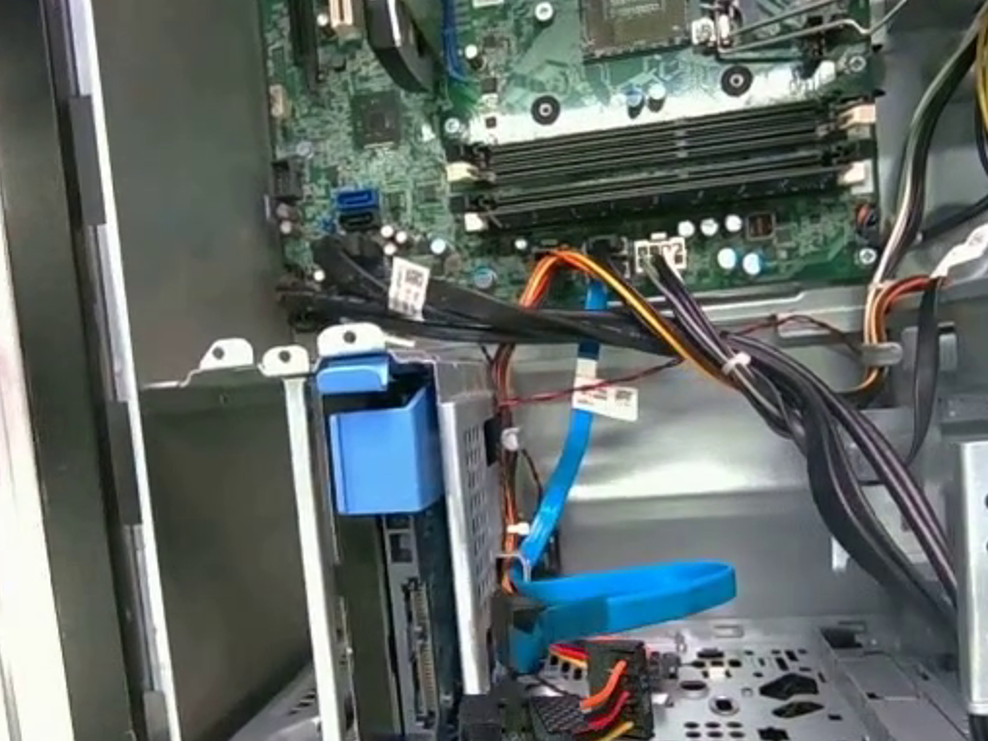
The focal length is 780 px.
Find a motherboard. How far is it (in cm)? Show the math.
Location: (477, 113)
Endpoints: (273, 128), (874, 128)
Apparent size = 874 - 273 = 601 px
Physical size ~ 24.3 cm
Distance = focal length * physical size / apparent size = 780 * 24.3 / 601 = 31.5 cm
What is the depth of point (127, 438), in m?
0.20
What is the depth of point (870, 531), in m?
0.21
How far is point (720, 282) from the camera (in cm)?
30.7
